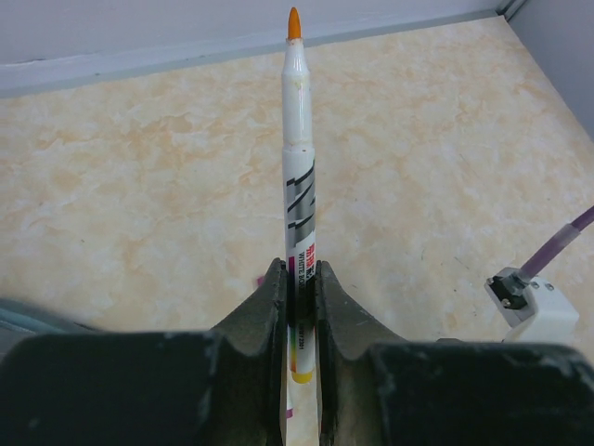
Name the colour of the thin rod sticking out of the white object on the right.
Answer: Purple
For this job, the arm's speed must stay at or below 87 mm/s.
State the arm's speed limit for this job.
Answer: 87 mm/s
I'd like the distance from the camera to point (x=23, y=72). Say it as you would aloud.
Answer: Forty-one centimetres.
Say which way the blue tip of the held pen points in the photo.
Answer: Up, but the tip is orange.
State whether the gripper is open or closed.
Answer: The gripper is closed around a pen.
